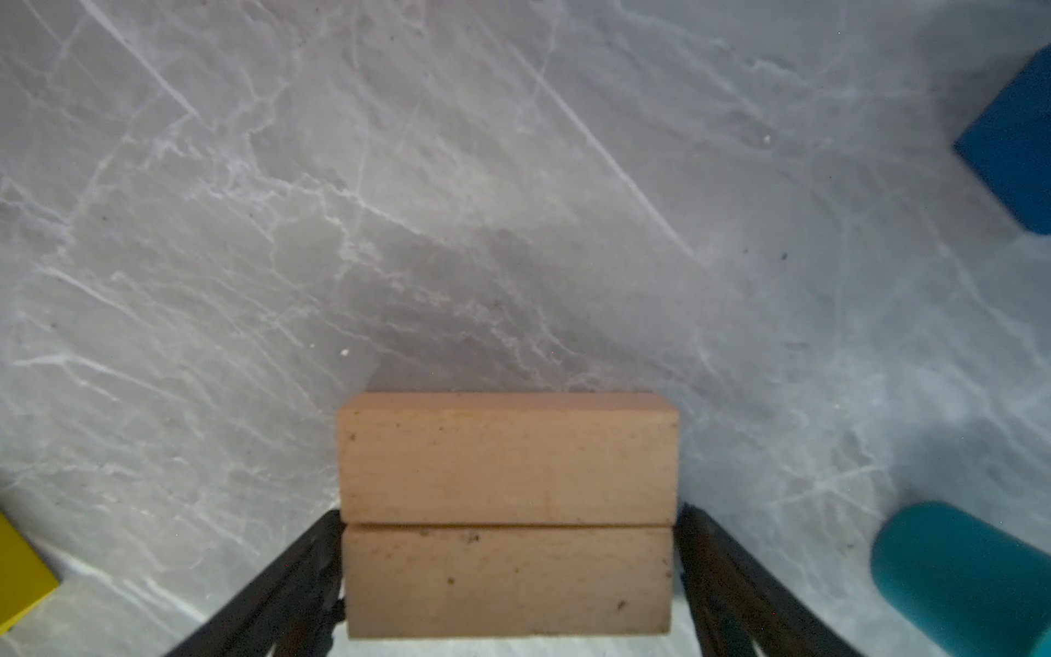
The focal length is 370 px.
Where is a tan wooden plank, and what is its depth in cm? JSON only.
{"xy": [454, 580], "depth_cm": 8.3}
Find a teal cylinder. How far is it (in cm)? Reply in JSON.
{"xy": [943, 573], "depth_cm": 8.4}
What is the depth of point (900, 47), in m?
0.087
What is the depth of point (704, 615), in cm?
8.3
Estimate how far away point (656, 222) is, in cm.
9.1
